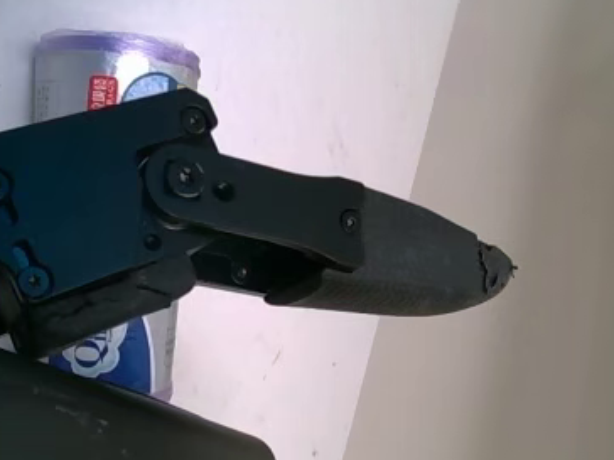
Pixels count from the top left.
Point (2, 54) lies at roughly 194 mm from the camera.
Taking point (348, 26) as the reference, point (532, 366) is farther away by 235 mm.
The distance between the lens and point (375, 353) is 652 mm.
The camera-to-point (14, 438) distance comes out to 59 mm.
